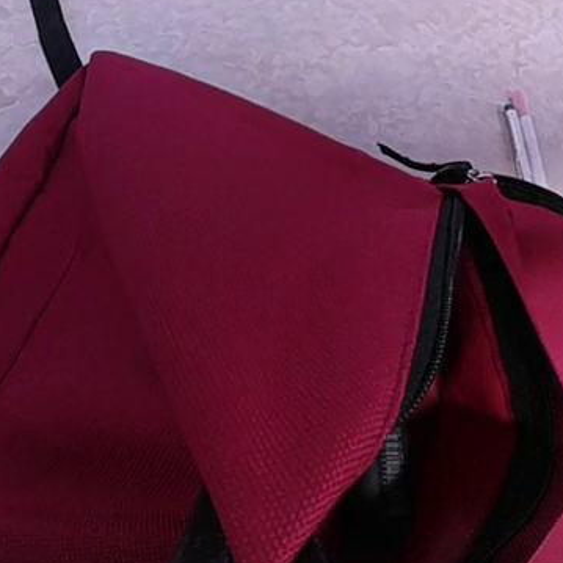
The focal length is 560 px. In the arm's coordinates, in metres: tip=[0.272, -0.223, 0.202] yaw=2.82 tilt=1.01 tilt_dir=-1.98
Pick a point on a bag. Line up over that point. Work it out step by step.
Bag: pixel (323, 364)
Going straight down, the gripper lands at: (193, 502)
Gap right in the image ≈ 0.012 m
Gap up in the image ≈ 0.020 m
Image right, in the arm's axes = (cos(yaw), sin(yaw)) = (cos(2.82), sin(2.82)) = (-0.949, 0.316)
Image up, in the arm's axes = (-sin(yaw), cos(yaw)) = (-0.316, -0.949)
Move = gap right * image right + gap up * image up = 0.012 * (-0.949, 0.316) + 0.020 * (-0.316, -0.949) = (-0.018, -0.015) m
Goal = tip + move = (0.272, -0.223) + (-0.018, -0.015) = (0.254, -0.238) m
Distance to move = sqrt((-0.018)^2 + (-0.015)^2) = 0.023 m
Lined up before the move (within 0.02 m)? 0.023 >= 0.02, so no
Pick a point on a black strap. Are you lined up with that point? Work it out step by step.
Black strap: pixel (55, 39)
Going straight down, the gripper lands at: (193, 502)
Gap right in the image ≈ -0.118 m
Gap up in the image ≈ 0.321 m
Image right, in the arm's axes = (cos(yaw), sin(yaw)) = (cos(2.82), sin(2.82)) = (-0.949, 0.316)
Image up, in the arm's axes = (-sin(yaw), cos(yaw)) = (-0.316, -0.949)
Move = gap right * image right + gap up * image up = -0.118 * (-0.949, 0.316) + 0.321 * (-0.316, -0.949) = (0.011, -0.342) m
Goal = tip + move = (0.272, -0.223) + (0.011, -0.342) = (0.283, -0.565) m
Distance to move = sqrt(0.011^2 + (-0.342)^2) = 0.342 m
Lined up (within 0.02 m)? 0.342 >= 0.02, so no
